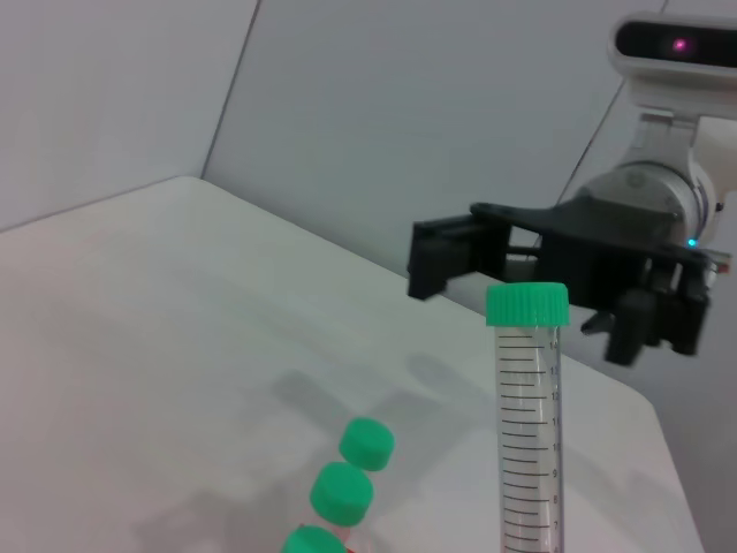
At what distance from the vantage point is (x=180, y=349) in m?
0.483

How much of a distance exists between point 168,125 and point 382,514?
44.5 cm

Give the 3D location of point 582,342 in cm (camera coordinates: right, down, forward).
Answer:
(25.1, 7.2, 79.9)

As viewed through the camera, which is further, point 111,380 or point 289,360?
point 289,360

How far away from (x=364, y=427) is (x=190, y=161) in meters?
0.573

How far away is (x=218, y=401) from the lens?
1.470 feet

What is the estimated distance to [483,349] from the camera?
2.332 ft

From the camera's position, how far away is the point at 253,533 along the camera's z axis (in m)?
0.362

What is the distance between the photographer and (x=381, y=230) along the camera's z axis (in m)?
0.803

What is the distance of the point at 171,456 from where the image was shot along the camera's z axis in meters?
0.385

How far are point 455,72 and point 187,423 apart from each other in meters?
0.482

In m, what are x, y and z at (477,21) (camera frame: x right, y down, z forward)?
(0.118, -0.262, 0.715)

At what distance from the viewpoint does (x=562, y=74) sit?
0.716 meters

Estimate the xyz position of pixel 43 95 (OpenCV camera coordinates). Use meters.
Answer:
(-0.220, -0.128, 0.491)

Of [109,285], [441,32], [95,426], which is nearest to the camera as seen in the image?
[95,426]

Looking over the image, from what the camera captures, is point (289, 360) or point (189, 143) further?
point (189, 143)

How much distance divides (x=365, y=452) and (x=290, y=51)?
589 millimetres

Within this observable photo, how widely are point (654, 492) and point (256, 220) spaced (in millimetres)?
469

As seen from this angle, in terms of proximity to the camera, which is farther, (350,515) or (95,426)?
(95,426)

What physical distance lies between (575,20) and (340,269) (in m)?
0.342

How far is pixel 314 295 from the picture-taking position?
65.7 cm

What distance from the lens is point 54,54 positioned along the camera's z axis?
481mm

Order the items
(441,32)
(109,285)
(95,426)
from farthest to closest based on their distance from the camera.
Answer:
1. (441,32)
2. (109,285)
3. (95,426)
